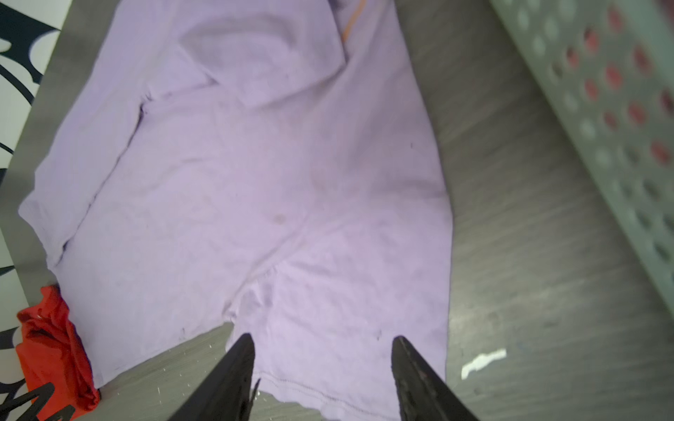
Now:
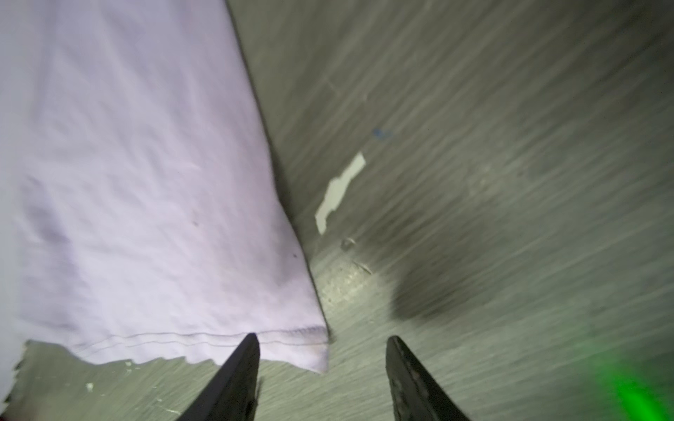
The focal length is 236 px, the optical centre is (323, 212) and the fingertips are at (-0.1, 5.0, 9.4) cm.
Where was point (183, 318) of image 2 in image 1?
[333, 385]
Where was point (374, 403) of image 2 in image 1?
out of view
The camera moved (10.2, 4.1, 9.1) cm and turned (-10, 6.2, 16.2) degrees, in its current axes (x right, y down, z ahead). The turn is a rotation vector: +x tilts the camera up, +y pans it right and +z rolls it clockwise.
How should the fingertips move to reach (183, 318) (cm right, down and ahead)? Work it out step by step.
Same point in image 1: (333, 385)
Lens distortion: small
Without the rotation = (333, 385) rotated by (10, -6.2, -16.2) degrees = (345, 323)
Disparity in x = 345 - 183 = 162 px
Pixels from centre = 345 - 323 = 22 px
Depth = (focal length * move right - pixels from centre * move ahead) / disparity = (236 * 10.2 - 22 * 9.1) / 162 = (2407.2 - 200.2) / 162 = 2207 / 162 = 13.6 cm
Right of the camera: about -8.0 cm
Down from the camera: about 5.7 cm
Offset = (right, down, depth) - fingertips = (-8.0, 5.7, 13.6) - (-0.1, 5.0, 9.4) = (-7.9, 0.7, 4.2) cm
If I closed now, would that point be between the fingertips? no
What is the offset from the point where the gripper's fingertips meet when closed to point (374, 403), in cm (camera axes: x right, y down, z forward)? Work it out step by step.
Same point in image 1: out of view, so can't triangulate
Depth by eye: about 12.3 cm
Right of the camera: about 2.7 cm
Down from the camera: about 9.4 cm
Offset = (right, down, depth) - fingertips = (2.7, 9.4, 12.3) - (-0.1, 5.0, 9.4) = (2.8, 4.4, 2.9) cm
If I closed now, would that point be between the fingertips? no
